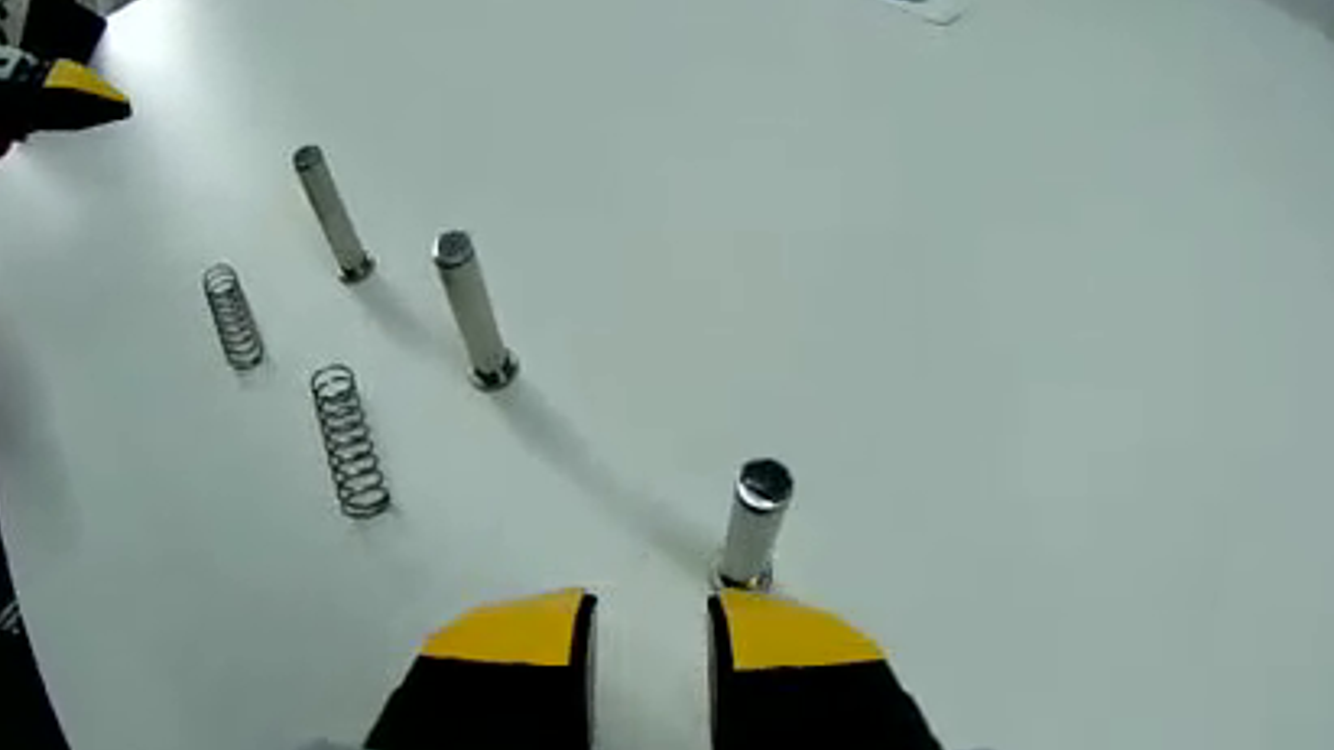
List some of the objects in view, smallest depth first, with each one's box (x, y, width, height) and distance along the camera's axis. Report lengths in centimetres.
silver metal pin: [714, 458, 81, 133]; 12.8 cm
metal coil spring: [308, 364, 85, 155]; 19.2 cm
silver metal pin: [432, 231, 87, 159]; 21.2 cm
silver metal pin: [292, 146, 85, 136]; 21.2 cm
metal coil spring: [201, 263, 65, 107]; 22.7 cm

